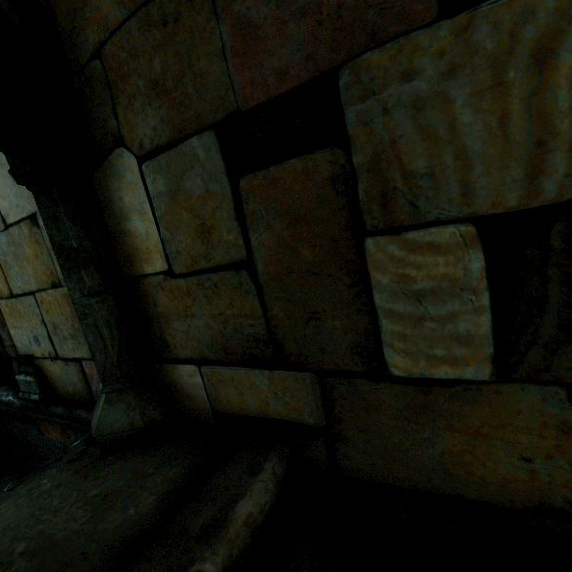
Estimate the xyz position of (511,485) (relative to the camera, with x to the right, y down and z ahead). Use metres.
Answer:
(0.56, 0.49, 0.78)

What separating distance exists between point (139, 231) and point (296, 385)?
2.57ft

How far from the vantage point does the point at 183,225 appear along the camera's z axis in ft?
3.34

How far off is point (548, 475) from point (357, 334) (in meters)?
0.53

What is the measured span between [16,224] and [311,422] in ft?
5.51

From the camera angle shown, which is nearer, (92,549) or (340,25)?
(340,25)

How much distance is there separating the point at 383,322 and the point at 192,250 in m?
0.65

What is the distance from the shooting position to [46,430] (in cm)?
208

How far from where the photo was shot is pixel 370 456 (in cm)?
95

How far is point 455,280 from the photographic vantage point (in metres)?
0.70

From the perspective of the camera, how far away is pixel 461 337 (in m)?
0.73

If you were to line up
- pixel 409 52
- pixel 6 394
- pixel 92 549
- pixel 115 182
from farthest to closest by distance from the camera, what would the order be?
1. pixel 6 394
2. pixel 115 182
3. pixel 92 549
4. pixel 409 52

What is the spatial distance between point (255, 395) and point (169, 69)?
106 centimetres

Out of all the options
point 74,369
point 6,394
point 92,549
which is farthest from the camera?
point 6,394

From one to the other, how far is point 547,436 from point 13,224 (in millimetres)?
2209

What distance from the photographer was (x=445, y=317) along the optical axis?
2.41 feet

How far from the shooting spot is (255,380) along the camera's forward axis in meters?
1.07

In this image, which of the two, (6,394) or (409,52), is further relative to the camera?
(6,394)

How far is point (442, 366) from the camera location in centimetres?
77

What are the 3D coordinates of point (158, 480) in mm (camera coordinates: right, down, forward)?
(-415, 629, 1010)

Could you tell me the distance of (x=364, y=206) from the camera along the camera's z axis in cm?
74

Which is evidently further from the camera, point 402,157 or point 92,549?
point 92,549

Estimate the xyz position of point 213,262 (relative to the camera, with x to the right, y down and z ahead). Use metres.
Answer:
(-0.24, -0.08, 1.01)
